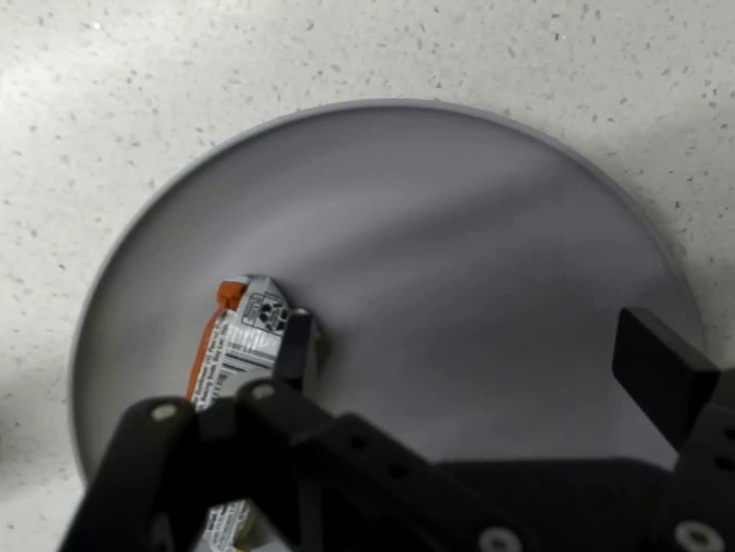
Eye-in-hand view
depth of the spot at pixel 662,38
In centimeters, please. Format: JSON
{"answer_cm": 21.4}
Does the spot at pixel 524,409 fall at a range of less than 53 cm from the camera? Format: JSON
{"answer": true}
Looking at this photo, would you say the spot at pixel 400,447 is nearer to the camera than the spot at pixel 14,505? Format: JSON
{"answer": true}
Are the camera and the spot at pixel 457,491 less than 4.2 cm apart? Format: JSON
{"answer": false}
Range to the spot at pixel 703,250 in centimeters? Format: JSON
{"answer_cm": 23.6}
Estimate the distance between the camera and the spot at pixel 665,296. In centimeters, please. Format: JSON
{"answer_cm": 23.0}
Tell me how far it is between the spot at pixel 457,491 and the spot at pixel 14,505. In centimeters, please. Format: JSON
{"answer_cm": 26.3}
